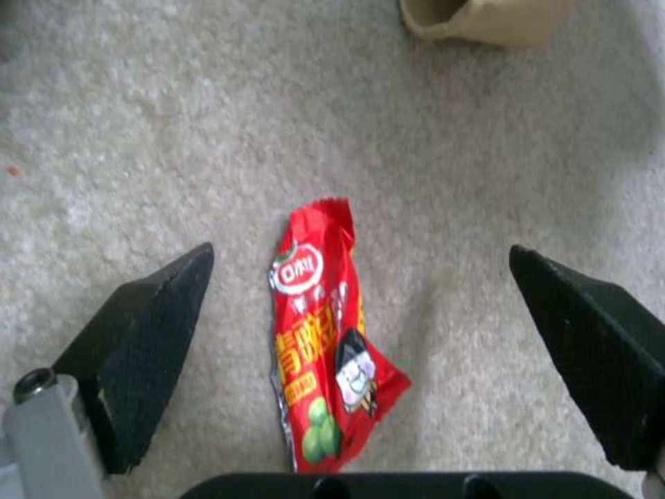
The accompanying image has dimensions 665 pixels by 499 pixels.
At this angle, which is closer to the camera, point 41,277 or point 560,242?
point 41,277

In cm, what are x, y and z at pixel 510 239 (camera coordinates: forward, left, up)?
(17.8, -9.5, 0.4)

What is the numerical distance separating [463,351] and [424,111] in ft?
0.294

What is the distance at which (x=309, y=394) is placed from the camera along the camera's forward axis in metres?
0.115

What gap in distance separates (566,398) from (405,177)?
0.417 ft

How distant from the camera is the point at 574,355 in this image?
0.086 meters

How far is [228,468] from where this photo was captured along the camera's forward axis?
0.372 feet

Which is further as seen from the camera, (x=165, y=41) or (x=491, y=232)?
(x=491, y=232)

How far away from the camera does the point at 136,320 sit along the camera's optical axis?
7.6cm

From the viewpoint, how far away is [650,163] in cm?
24.2

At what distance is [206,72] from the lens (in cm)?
12.8

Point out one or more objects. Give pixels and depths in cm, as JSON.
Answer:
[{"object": "small red snack wrapper", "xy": [325, 346], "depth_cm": 12.0}]

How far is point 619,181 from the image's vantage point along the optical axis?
225 millimetres

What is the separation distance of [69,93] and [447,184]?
156 mm

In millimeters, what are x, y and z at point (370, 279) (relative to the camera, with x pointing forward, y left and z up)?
(143, -16, -10)

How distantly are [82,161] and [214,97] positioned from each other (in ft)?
0.154

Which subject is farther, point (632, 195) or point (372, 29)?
point (632, 195)

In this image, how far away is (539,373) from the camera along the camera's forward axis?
17.3 centimetres
